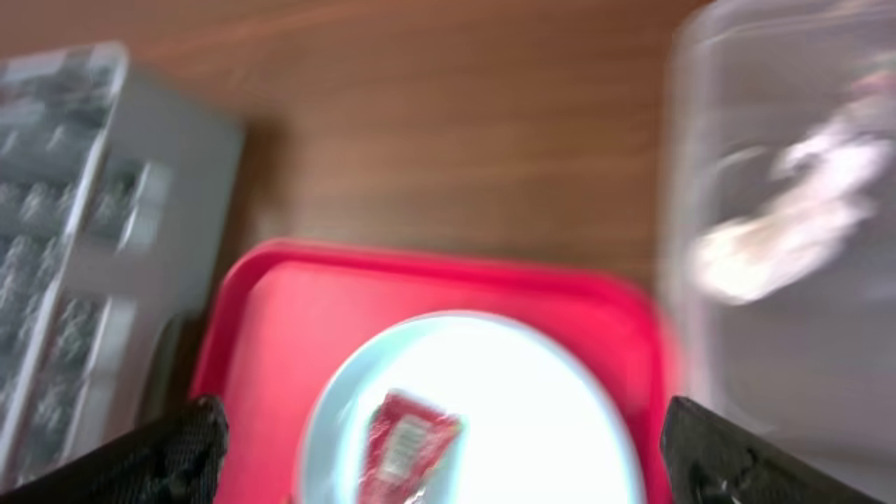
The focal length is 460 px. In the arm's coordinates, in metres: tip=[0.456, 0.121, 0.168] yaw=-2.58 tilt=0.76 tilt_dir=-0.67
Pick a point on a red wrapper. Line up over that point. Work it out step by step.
Red wrapper: at (415, 431)
Where the gripper would land: (535, 395)
Error right in the picture ≈ -0.065 m
Error up in the picture ≈ -0.021 m
Picture right, in the arm's axes = (cos(yaw), sin(yaw)) = (cos(-2.58), sin(-2.58)) = (-0.846, -0.533)
Picture up, in the arm's axes = (-sin(yaw), cos(yaw)) = (0.533, -0.846)
Move = error right × picture right + error up × picture up = -0.065 × (-0.846, -0.533) + (-0.021) × (0.533, -0.846) = (0.044, 0.052) m
Target = tip + move = (0.456, 0.121) + (0.044, 0.052) = (0.500, 0.173) m
Distance to move = √(0.044² + 0.052²) = 0.068 m
Lined up before the move (within 0.02 m)? 0.068 ≥ 0.02, so no
